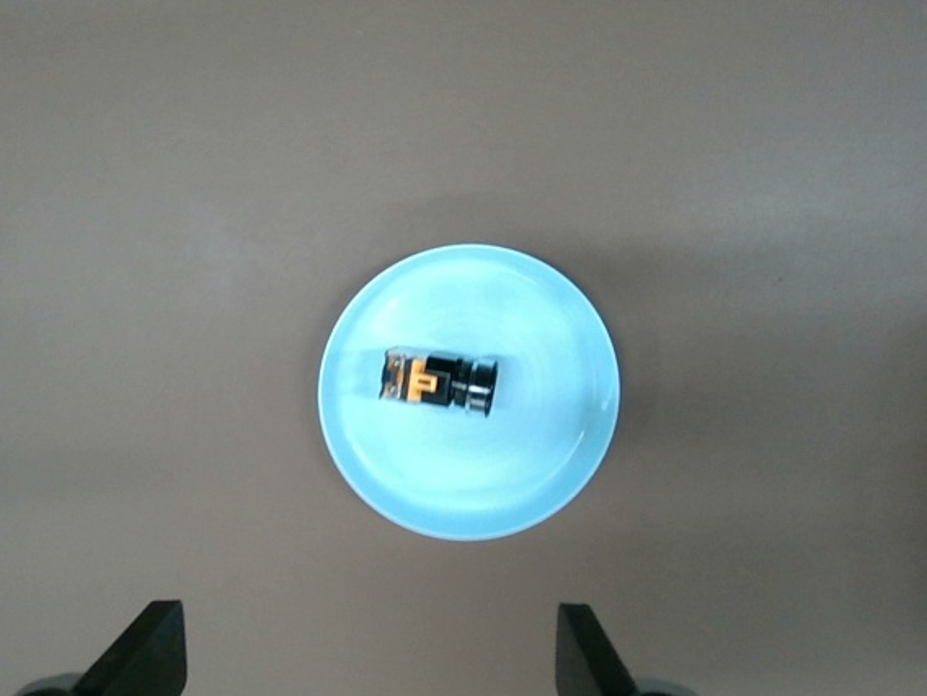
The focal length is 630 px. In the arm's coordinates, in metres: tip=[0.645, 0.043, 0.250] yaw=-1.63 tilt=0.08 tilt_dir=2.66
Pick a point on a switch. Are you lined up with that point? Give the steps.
Switch: at (438, 381)
Spot straight below the gripper: (407, 431)
Error right in the picture ≈ 0.021 m
Error up in the picture ≈ 0.037 m
Picture right, in the arm's axes = (cos(yaw), sin(yaw)) = (cos(-1.63), sin(-1.63)) = (-0.059, -0.998)
Picture up, in the arm's axes = (-sin(yaw), cos(yaw)) = (0.998, -0.059)
Move = error right × picture right + error up × picture up = 0.021 × (-0.059, -0.998) + 0.037 × (0.998, -0.059) = (0.036, -0.023) m
New position = tip + move = (0.645, 0.043) + (0.036, -0.023) = (0.681, 0.020) m
Distance to move = √(0.036² + (-0.023)²) = 0.043 m
Lined up (within 0.02 m)? 0.043 ≥ 0.02, so no
